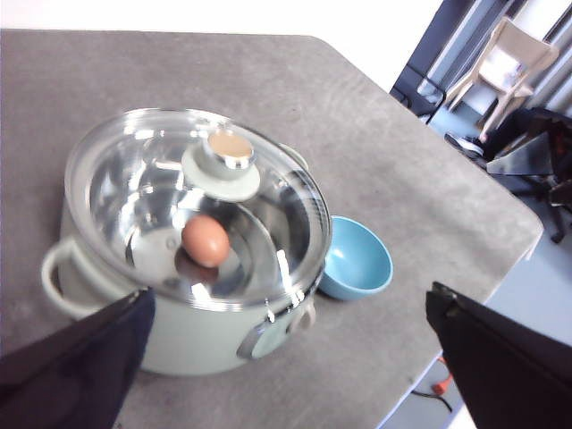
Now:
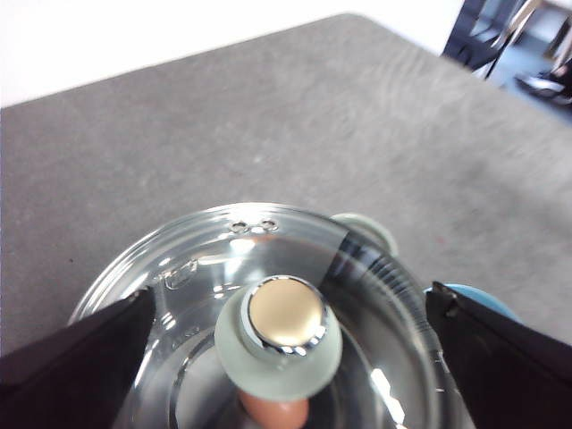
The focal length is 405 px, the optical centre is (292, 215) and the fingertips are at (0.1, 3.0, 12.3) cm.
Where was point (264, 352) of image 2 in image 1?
[213, 163]
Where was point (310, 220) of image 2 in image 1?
[254, 133]
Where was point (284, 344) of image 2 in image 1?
[226, 157]
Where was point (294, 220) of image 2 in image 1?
[242, 130]
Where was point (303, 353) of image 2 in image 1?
[234, 168]
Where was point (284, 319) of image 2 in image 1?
[228, 150]
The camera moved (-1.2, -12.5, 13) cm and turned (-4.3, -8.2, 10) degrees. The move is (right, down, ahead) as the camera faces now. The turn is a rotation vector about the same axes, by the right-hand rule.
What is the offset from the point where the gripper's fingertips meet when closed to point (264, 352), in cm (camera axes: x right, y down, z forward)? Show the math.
Match in image 1: (213, 163)
Lens distortion: small
With the camera's turn undone = (213, 163) rotated by (4.3, 8.2, -10) degrees = (261, 143)
Shift in y = 143 − 352 = -209 px
Pixels from centre = 143 − 215 = -72 px
Depth = (focal length × move down − pixels from centre × move ahead) ÷ shift = (405 × (-12.5) − (-72) × 13) ÷ (-209) = (-5062.5 − (-936)) ÷ (-209) = -4126.5 ÷ (-209) = 19.7 cm
Right of the camera = (x − centre x) × depth ÷ focal length = (264 − 292) × 19.7 ÷ 405 = -1.4 cm
Down from the camera = (y − centre y) × depth ÷ focal length = (352 − 215) × 19.7 ÷ 405 = 6.7 cm
Offset = (right, down, depth) − fingertips = (-1.4, 6.7, 19.7) − (0.1, 3.0, 12.3) = (-1.5, 3.7, 7.4) cm
Is that point where the fingertips would close? no
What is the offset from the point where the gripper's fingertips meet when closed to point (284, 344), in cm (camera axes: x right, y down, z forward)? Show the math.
Match in image 1: (226, 157)
Lens distortion: small
With the camera's turn undone = (226, 157) rotated by (4.3, 8.2, -10) degrees = (272, 134)
Shift in y = 134 − 344 = -210 px
Pixels from centre = 134 − 215 = -81 px
Depth = (focal length × move down − pixels from centre × move ahead) ÷ shift = (405 × (-12.5) − (-81) × 13) ÷ (-210) = (-5062.5 − (-1053)) ÷ (-210) = -4009.5 ÷ (-210) = 19.1 cm
Right of the camera = (x − centre x) × depth ÷ focal length = (284 − 292) × 19.1 ÷ 405 = -0.4 cm
Down from the camera = (y − centre y) × depth ÷ focal length = (344 − 215) × 19.1 ÷ 405 = 6.1 cm
Offset = (right, down, depth) − fingertips = (-0.4, 6.1, 19.1) − (0.1, 3.0, 12.3) = (-0.5, 3.1, 6.8) cm
Is that point where the fingertips would close? no
